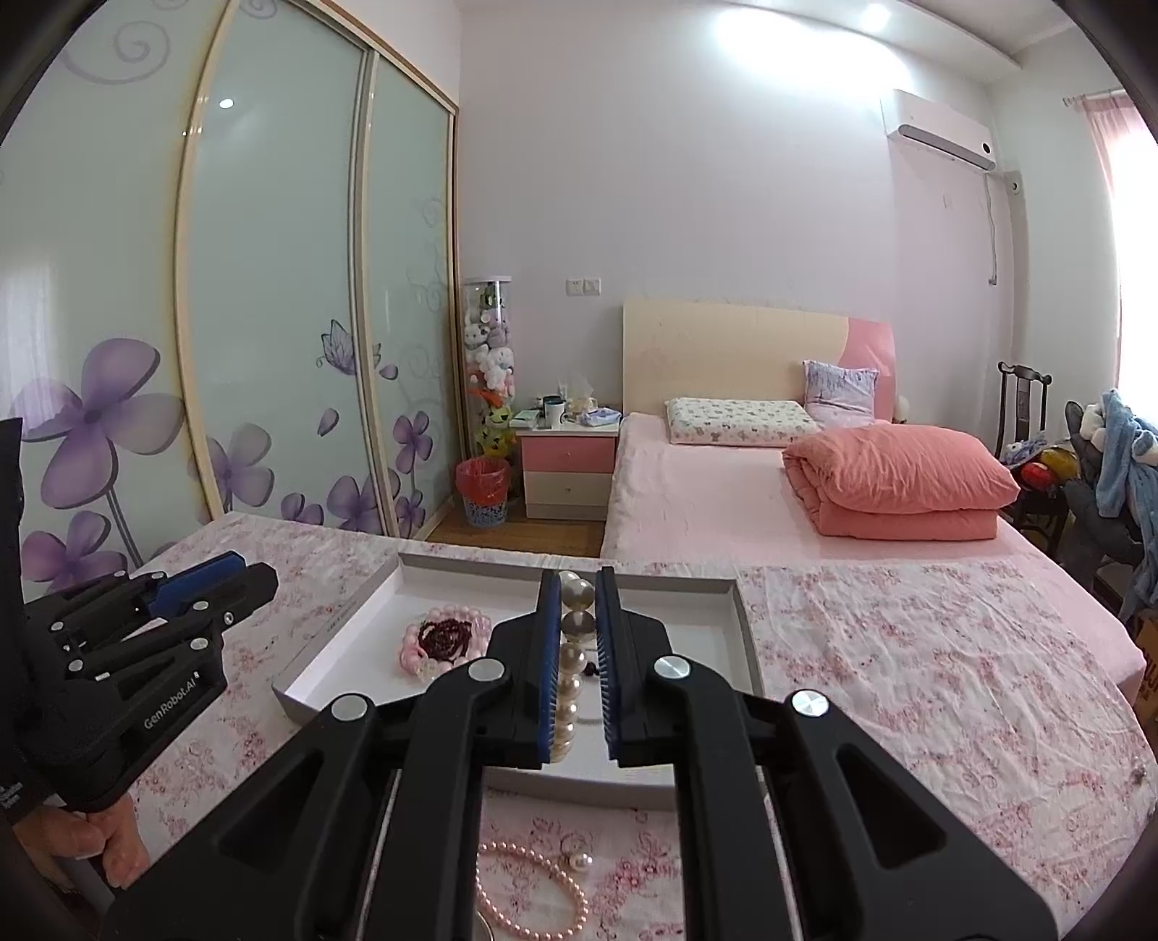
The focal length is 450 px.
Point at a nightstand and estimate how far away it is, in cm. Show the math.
Pixel: (569, 462)
Edges: (568, 422), (568, 519)
Span in the image = 519 - 422 = 97 px
Physical span ≈ 46.7 cm
Distance = focal length * physical span / span in the image = 450 * 46.7 / 97 = 216.6 cm
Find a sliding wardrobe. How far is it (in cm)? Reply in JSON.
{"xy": [226, 239], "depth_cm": 77.9}
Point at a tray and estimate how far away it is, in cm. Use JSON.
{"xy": [352, 655], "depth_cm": 31.8}
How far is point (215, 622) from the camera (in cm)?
11.6
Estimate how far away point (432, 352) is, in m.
2.032
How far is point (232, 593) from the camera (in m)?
0.136
